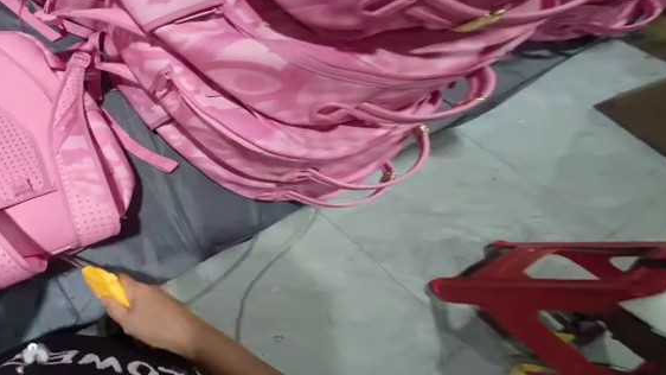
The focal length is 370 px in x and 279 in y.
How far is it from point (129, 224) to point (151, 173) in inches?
4.91

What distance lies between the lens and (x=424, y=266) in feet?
6.482

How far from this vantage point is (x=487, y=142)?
252.1 cm

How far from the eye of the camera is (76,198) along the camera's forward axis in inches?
15.60

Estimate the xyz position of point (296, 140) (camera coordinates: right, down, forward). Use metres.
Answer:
(-0.027, -0.065, 0.481)

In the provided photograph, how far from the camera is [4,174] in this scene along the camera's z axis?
1.256 feet

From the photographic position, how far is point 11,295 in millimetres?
457

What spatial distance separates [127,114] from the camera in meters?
0.631

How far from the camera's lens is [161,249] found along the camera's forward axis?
23.52 inches

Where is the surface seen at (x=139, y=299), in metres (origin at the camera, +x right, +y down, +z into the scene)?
(-0.181, 0.174, 0.413)

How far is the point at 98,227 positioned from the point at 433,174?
191.9cm

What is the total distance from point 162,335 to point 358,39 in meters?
0.435

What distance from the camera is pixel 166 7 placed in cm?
36.7

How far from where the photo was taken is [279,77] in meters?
0.409

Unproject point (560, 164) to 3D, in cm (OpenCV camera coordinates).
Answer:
(90.3, -17.7, 271.9)

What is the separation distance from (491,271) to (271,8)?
174.3 cm
